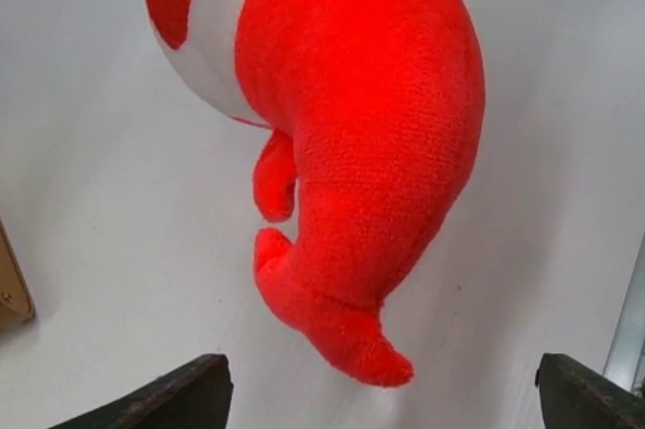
### Figure out whether the plush lies left or right of the hand.
left

### If the gripper moves 4 in in the direction it points, is it still short of the plush, or not? Write 1 for yes and 0 for no.
0

